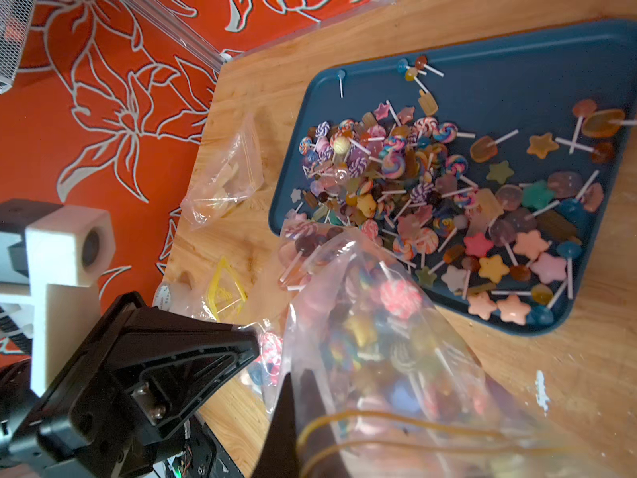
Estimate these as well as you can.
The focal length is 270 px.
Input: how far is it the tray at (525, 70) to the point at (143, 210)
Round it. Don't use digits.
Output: seventy-seven centimetres
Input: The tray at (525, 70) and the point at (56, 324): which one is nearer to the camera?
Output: the point at (56, 324)
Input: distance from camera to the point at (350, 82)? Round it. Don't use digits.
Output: forty-one centimetres
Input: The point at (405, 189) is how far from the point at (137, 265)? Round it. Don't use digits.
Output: seventy centimetres
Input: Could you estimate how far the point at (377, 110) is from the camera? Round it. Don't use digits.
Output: thirty-seven centimetres
